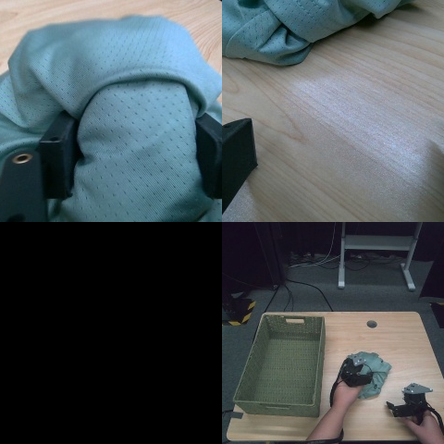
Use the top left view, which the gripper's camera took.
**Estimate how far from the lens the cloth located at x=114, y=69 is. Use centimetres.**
Roughly 8.0 cm.

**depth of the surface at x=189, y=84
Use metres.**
It's roughly 0.080 m from the lens.

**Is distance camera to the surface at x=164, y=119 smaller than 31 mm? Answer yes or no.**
no

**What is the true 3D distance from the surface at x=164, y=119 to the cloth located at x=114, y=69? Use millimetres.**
approx 28 mm

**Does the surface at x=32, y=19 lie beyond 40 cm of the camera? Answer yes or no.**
no

